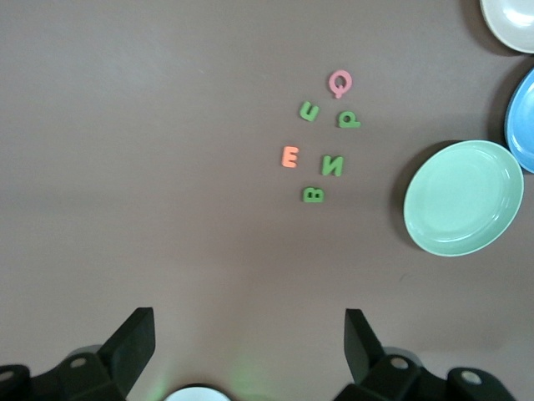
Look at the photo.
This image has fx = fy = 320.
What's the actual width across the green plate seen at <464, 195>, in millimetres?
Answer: It's about 199 millimetres across.
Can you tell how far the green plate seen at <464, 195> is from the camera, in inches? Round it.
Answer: I'd say 21 inches.
